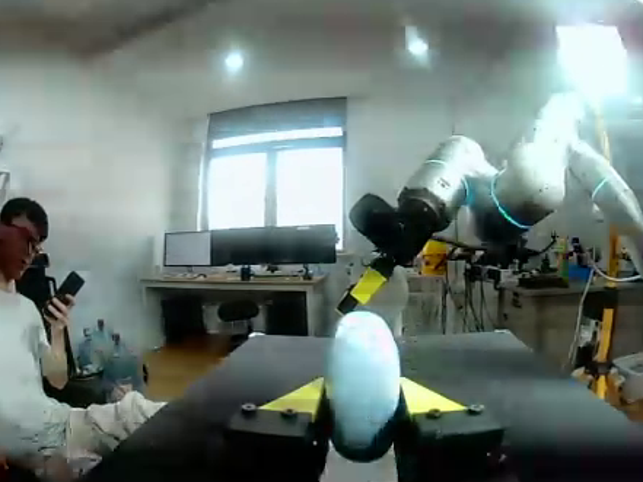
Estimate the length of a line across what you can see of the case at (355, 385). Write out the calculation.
Physical span ≈ 2.5 cm
Opposite edges: (325, 385), (400, 385)
Apparent span = 400 - 325 = 75 px
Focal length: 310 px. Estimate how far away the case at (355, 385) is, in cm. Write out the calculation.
Depth = focal length · physical span / apparent span = 310 · 2.5 / 75 = 10.3 cm
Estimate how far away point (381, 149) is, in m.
2.774
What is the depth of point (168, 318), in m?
2.553
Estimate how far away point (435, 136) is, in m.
2.715
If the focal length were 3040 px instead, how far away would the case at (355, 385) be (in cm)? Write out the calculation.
Depth = focal length · physical span / apparent span = 3040 · 2.5 / 75 = 101.3 cm
